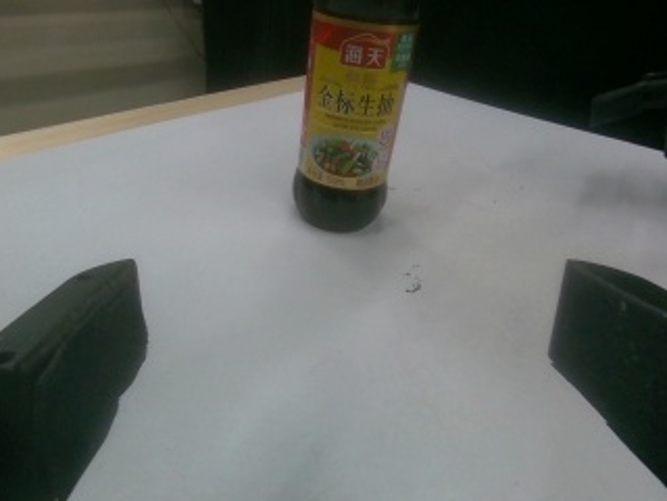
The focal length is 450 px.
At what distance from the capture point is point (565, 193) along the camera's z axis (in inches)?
16.53

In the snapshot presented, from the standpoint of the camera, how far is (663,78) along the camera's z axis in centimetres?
38.5

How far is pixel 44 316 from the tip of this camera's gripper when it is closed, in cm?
6.6

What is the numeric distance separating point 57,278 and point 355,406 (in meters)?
0.174

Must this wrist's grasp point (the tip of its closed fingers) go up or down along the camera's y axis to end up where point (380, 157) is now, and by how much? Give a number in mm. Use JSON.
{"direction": "up", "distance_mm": 65}

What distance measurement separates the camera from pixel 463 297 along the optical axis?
27.2cm

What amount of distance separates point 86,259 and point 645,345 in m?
0.264

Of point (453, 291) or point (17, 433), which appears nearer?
point (17, 433)

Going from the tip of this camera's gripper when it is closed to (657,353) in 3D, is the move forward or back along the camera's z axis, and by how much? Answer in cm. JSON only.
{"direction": "back", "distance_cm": 4.1}

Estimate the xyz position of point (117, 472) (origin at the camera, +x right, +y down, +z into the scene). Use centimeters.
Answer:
(-7.9, 8.1, 15.9)

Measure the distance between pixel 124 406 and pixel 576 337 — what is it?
0.553ft

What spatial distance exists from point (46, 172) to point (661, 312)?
378mm

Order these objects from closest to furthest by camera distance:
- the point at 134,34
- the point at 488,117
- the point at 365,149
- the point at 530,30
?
the point at 365,149, the point at 488,117, the point at 530,30, the point at 134,34

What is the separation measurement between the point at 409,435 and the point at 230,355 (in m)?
0.087

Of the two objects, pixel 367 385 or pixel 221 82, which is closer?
pixel 367 385

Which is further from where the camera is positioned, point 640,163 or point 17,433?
point 640,163

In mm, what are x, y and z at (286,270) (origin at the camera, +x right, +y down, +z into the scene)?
(-29, 12, 271)

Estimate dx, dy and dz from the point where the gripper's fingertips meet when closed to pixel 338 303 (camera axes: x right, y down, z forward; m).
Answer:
(0.001, 0.022, 0.139)

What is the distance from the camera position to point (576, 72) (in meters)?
0.669

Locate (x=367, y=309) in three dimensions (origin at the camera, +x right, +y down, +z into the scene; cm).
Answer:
(1.8, 3.3, 25.1)

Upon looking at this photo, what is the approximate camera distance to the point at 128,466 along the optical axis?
0.161 meters

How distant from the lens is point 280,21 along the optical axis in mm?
1295

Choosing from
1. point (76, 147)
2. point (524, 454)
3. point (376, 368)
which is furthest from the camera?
point (76, 147)

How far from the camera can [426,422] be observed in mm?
197

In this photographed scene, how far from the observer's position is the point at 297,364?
21.3 cm

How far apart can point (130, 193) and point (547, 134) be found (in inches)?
18.91

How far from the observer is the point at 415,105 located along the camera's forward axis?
59.7cm
